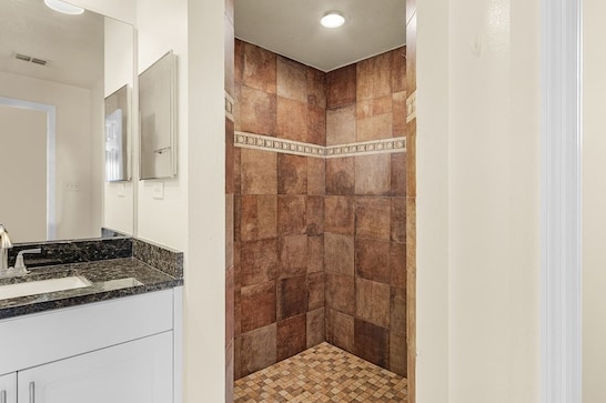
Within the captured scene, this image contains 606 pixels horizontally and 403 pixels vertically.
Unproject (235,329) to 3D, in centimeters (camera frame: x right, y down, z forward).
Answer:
(-47, 90, 239)

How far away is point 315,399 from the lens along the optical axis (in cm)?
215

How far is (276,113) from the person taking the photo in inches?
103

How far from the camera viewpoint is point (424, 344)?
3.98 feet

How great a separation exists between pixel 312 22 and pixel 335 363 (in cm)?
243

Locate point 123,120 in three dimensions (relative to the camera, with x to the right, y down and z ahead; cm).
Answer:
(-94, -43, 177)

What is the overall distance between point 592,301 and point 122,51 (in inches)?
105

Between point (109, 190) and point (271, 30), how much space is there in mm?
1422

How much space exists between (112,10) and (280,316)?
88.2 inches

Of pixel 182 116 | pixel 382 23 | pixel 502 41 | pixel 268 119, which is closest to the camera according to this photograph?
pixel 502 41

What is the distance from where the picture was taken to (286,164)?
2.67m

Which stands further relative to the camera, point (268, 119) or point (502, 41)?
point (268, 119)

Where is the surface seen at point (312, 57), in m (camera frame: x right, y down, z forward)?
(0.07, -1.13, 2.65)

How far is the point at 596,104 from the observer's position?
5.35 feet

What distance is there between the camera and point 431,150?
1.17m

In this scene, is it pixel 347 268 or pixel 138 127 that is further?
pixel 347 268

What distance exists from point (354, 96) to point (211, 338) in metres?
2.11

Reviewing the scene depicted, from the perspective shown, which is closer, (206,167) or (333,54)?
(206,167)

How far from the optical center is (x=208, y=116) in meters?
1.44

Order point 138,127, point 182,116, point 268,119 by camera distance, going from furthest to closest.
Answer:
point 268,119, point 138,127, point 182,116

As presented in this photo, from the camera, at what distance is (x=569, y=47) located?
0.80 metres

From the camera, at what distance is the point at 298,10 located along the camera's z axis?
6.53 feet

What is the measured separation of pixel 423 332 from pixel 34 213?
68.9 inches
